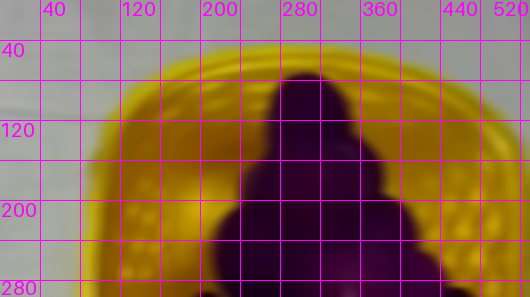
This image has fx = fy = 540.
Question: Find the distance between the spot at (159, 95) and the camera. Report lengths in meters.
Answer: 0.208 metres.

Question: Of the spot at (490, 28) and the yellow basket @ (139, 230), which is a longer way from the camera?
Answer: The spot at (490, 28).

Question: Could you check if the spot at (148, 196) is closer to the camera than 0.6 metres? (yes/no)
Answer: Yes.

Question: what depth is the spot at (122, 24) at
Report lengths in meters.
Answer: 0.325 metres.

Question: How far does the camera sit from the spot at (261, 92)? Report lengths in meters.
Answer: 0.233 metres.

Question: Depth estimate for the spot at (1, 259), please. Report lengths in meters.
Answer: 0.289 metres.

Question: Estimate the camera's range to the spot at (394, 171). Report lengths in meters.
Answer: 0.270 metres.

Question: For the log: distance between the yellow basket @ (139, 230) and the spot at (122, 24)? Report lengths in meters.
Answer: 0.145 metres.

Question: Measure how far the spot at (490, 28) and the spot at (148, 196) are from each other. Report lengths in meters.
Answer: 0.248 metres.

